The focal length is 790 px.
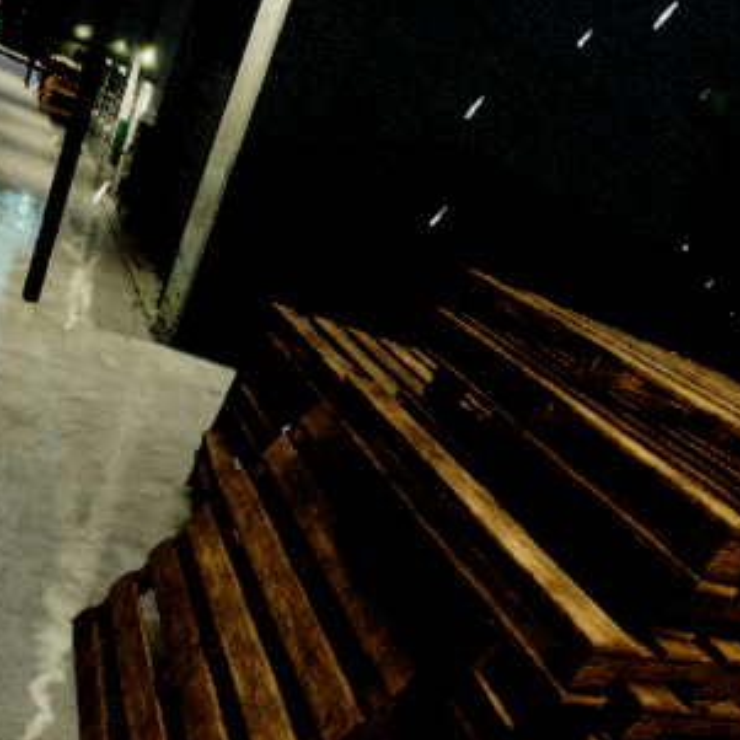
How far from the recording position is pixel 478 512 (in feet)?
8.74

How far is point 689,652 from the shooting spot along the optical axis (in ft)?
7.46

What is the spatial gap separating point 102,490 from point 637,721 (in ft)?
15.1

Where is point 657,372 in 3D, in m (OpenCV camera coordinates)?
(1.02, 0.02, 2.80)

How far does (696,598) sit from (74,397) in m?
6.28

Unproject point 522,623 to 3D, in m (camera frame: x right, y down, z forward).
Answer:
(0.49, 0.82, 2.43)

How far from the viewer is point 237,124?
950 cm

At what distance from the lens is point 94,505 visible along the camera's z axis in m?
5.68

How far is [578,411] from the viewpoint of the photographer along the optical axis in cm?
273

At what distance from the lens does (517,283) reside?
1163cm

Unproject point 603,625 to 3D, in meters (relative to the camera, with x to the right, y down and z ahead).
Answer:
(0.68, 0.75, 2.20)

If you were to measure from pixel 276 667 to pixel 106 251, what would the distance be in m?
11.0

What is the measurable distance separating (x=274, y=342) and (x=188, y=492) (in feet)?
5.90

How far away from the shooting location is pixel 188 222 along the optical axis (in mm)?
11397

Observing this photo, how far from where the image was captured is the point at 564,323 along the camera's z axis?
3067 mm

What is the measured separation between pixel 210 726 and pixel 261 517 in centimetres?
112

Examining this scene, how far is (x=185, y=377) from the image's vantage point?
9.12 metres
